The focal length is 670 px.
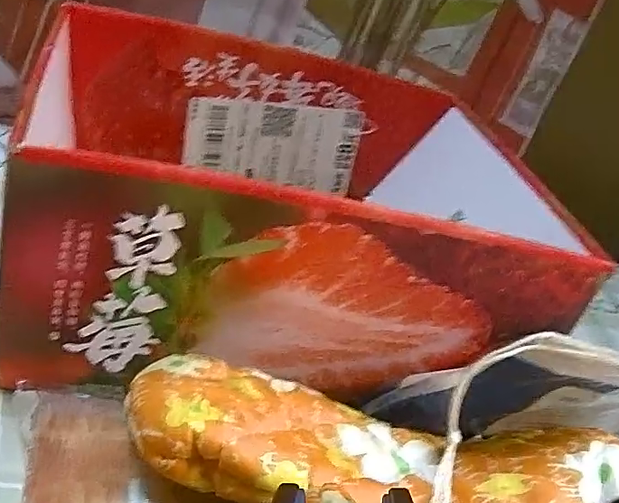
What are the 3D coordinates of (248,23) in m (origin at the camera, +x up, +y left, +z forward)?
(0.214, 0.058, 0.610)

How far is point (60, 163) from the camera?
238mm

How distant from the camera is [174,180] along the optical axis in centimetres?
25.6

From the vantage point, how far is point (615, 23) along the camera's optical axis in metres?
0.67

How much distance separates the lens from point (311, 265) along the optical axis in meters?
0.29

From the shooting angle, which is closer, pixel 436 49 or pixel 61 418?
pixel 61 418

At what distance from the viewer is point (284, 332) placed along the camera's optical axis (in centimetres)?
30.0

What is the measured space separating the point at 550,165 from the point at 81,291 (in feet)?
2.02

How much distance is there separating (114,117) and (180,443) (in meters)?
0.27

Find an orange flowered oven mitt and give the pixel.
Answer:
(262, 437)

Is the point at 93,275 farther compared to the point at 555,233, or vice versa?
the point at 555,233

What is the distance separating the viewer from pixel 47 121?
0.32 metres

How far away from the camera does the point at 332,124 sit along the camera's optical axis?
48.2 cm

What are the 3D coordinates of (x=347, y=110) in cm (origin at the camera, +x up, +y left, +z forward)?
(10.1, -2.6, 48.0)

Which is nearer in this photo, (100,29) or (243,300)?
(243,300)

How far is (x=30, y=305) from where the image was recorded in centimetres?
26.5

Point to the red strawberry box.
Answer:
[262,293]

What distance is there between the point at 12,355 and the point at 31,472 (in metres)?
0.05

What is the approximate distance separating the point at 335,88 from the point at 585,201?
1.457 ft
